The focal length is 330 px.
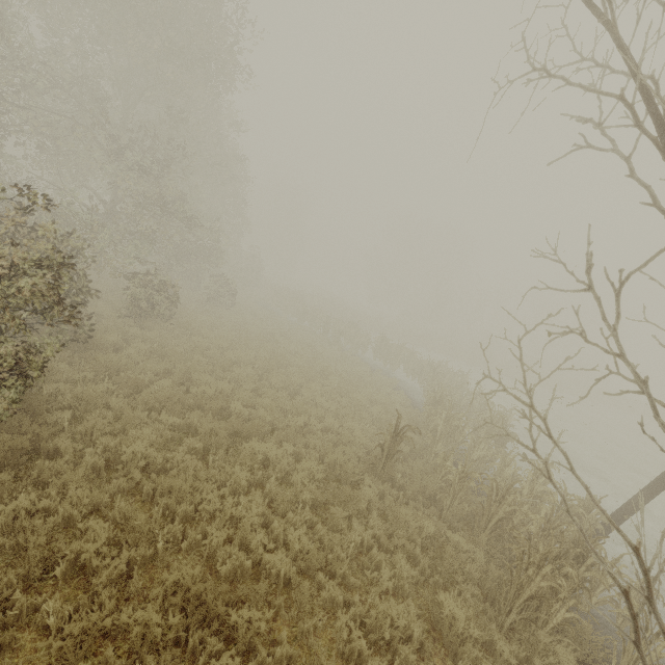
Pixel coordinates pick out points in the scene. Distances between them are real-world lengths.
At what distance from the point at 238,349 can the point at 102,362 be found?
620 cm

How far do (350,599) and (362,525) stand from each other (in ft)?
6.29

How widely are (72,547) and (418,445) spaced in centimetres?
847

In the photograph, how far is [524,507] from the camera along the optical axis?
7.29m

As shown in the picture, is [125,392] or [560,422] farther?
[560,422]

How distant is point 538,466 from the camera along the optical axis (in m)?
8.52

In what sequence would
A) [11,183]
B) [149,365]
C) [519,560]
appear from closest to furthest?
[519,560] → [149,365] → [11,183]

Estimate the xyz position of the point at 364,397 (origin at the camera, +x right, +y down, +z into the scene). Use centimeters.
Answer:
(128, 262, 1340)

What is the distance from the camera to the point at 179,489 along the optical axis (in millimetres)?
5934

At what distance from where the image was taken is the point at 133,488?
606cm

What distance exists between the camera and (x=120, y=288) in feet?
60.9

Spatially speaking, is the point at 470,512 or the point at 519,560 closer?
the point at 519,560

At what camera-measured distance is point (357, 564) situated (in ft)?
19.7

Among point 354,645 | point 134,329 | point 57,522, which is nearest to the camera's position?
point 354,645

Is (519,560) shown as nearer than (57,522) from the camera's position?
No

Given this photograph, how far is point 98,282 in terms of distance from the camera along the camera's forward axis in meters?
17.0

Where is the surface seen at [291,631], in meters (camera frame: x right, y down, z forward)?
(-0.57, 4.12, 4.59)

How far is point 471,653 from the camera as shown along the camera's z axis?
480cm

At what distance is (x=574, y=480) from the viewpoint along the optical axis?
1379cm

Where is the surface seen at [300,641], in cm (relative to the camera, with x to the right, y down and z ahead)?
(-43, 418, 450)
